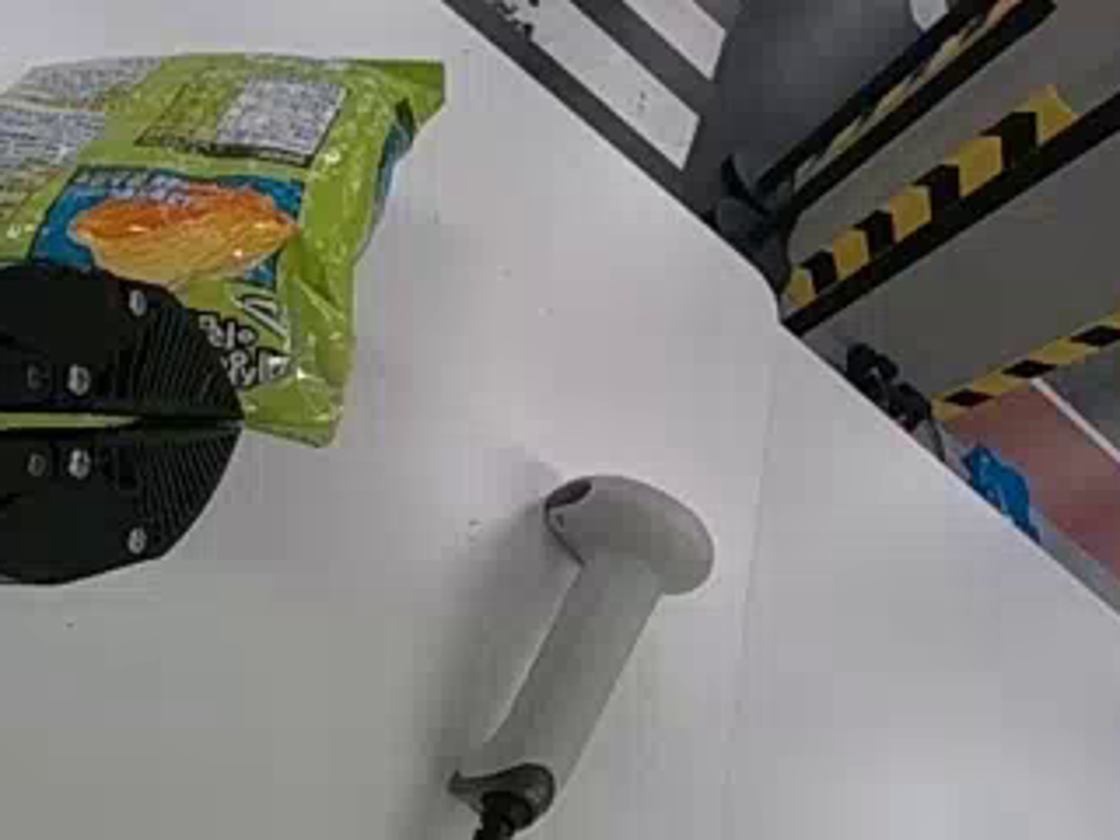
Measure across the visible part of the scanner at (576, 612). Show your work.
Actual size ≈ 14.7 cm
Endpoints: (453, 794), (660, 490)
Size in the image = √((660 − 453)² + (794 − 490)²) = 368 px
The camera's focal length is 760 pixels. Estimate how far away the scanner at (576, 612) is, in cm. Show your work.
Depth = focal length × actual size ÷ size in the image = 760 × 14.7 ÷ 368 = 30.4 cm
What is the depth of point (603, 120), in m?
2.261
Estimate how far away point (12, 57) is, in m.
0.350
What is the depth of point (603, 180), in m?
0.567
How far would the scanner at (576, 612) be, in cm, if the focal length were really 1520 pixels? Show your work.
Depth = focal length × actual size ÷ size in the image = 1520 × 14.7 ÷ 368 = 60.7 cm
